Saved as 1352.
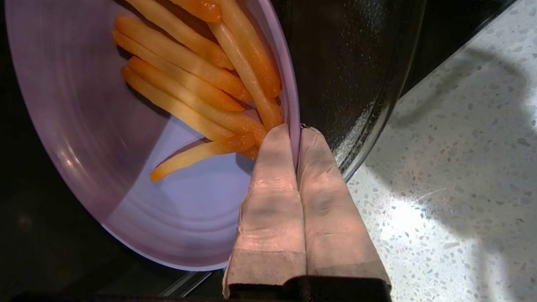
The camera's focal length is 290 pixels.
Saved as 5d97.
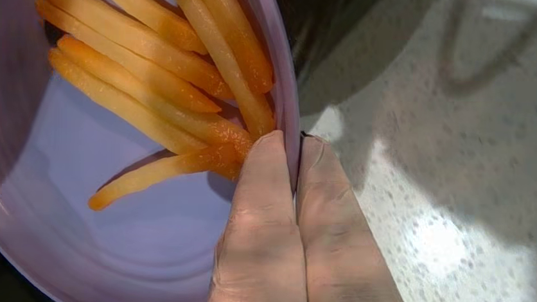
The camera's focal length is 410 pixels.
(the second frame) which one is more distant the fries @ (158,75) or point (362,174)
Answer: Point (362,174)
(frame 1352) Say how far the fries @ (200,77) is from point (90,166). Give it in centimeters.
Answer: 11cm
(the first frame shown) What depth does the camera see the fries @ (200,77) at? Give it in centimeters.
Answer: 15cm
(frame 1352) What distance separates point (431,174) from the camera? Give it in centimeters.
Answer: 17cm
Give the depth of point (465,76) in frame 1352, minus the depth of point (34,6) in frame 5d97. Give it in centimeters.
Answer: -3cm
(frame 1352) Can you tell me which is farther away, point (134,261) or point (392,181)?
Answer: Point (134,261)
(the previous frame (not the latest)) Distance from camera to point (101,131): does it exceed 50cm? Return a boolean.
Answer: False
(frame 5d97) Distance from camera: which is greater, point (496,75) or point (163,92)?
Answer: Point (496,75)
